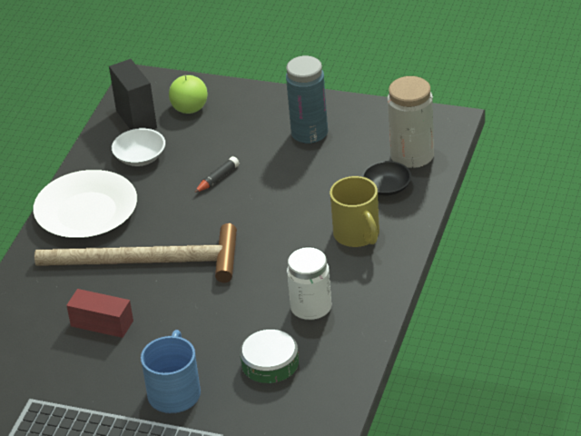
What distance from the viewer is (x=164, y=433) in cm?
271.5

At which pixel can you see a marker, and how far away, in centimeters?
[218, 173], 315.1 centimeters

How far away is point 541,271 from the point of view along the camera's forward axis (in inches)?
154.94

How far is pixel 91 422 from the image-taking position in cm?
274.4

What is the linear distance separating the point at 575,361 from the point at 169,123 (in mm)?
986

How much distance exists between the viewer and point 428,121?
10.153ft

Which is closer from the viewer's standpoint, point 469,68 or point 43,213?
point 43,213

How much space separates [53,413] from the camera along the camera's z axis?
9.058 ft

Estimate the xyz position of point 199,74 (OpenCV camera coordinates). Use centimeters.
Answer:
(-16.2, -25.5, 339.3)

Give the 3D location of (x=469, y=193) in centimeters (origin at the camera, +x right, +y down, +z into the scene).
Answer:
(38.8, -5.4, 414.0)

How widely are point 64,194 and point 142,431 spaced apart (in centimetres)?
57.2

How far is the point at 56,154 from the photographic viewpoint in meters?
4.348

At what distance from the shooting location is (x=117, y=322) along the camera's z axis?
287.6cm

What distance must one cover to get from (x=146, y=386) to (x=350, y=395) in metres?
0.295

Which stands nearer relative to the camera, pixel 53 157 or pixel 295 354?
pixel 295 354

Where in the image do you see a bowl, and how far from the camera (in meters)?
(138,146), 3.240 meters

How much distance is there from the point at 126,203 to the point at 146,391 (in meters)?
0.419

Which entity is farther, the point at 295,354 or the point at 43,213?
the point at 43,213

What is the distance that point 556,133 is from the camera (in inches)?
168.31
